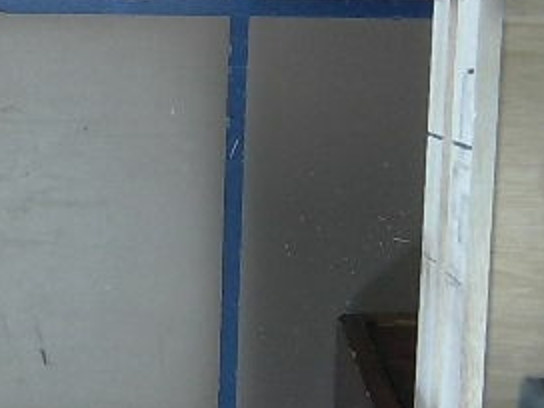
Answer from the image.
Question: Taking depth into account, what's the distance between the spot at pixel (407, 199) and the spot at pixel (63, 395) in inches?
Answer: 8.5 inches

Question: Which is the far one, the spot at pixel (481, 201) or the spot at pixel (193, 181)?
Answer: the spot at pixel (193, 181)

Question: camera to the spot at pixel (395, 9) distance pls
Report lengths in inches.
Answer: 18.7 inches

